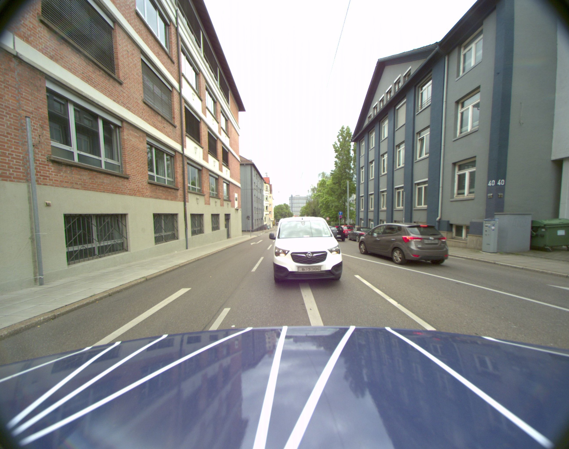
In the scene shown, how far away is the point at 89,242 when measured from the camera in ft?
22.1

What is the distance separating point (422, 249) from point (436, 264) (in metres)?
0.57

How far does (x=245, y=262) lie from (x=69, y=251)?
576 centimetres

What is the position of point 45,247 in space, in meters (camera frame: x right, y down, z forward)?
(-6.47, 0.55, 5.38)

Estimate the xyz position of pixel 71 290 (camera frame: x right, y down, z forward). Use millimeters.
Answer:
(-5629, 1673, 5263)

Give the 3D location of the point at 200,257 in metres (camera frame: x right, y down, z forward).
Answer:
(-4.50, 1.63, 10.56)

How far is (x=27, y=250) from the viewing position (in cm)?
499

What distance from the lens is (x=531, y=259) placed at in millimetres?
8470

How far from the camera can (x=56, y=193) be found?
564 centimetres

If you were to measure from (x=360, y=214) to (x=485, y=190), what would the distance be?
17832 mm

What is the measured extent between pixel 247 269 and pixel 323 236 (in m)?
3.19

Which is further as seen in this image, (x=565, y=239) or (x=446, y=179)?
(x=446, y=179)

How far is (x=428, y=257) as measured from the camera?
6.18m

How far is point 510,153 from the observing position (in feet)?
32.0

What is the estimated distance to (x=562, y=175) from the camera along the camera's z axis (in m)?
9.53

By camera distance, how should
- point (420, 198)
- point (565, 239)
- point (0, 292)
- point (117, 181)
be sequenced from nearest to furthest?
point (0, 292) < point (117, 181) < point (565, 239) < point (420, 198)

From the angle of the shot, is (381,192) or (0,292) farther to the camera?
(381,192)

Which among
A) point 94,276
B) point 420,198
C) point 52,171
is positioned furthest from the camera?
point 420,198

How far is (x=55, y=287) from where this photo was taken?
18.0 ft

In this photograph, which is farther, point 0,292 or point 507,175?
point 507,175

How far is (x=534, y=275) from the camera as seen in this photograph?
21.8 feet

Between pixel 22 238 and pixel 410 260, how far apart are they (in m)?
10.9

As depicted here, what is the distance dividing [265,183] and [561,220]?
57936 mm
